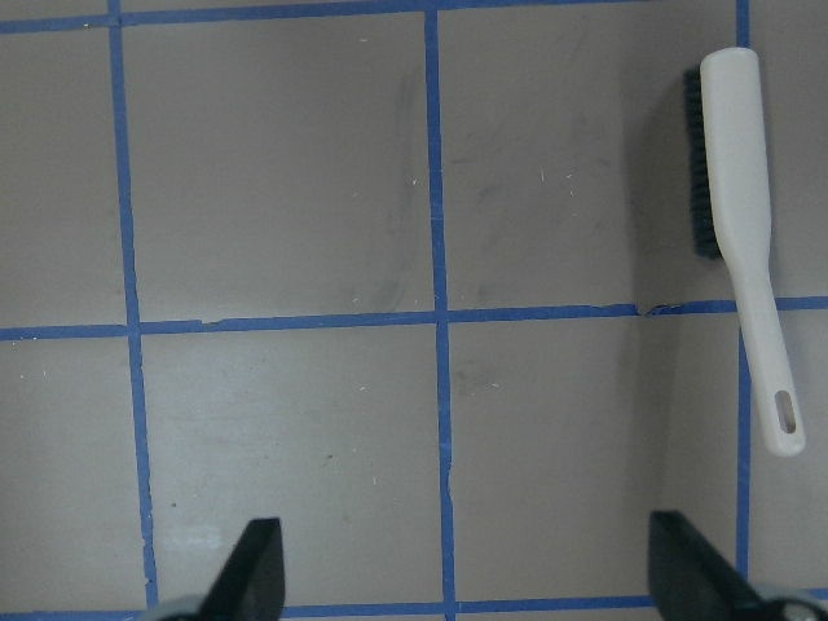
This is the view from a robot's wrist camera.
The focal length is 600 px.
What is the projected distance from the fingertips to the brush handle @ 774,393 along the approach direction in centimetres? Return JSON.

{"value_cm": 23.6}

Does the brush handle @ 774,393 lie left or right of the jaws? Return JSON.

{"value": "right"}

